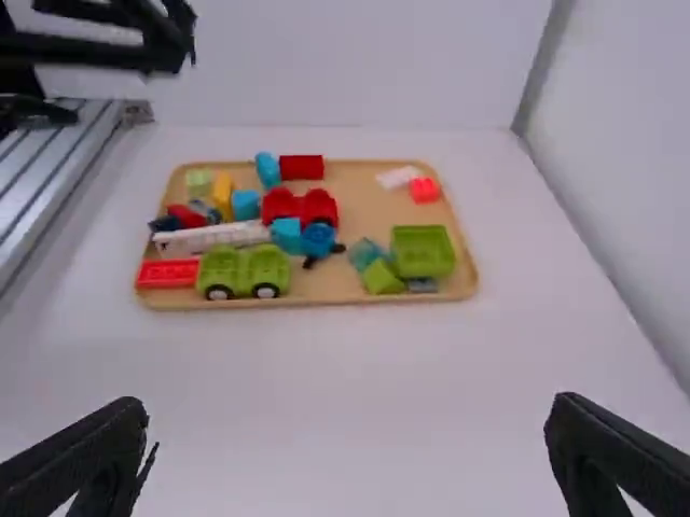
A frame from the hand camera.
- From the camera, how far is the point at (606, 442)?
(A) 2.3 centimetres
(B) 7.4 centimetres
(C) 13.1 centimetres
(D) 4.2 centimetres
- B
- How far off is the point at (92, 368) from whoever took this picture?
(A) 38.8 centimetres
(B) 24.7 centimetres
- A
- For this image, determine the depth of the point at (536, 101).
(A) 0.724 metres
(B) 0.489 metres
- A
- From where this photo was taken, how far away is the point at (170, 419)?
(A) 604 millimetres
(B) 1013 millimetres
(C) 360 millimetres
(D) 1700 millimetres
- C
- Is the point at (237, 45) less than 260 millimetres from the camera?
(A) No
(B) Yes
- A
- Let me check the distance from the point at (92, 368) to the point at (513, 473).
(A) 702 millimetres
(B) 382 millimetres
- B
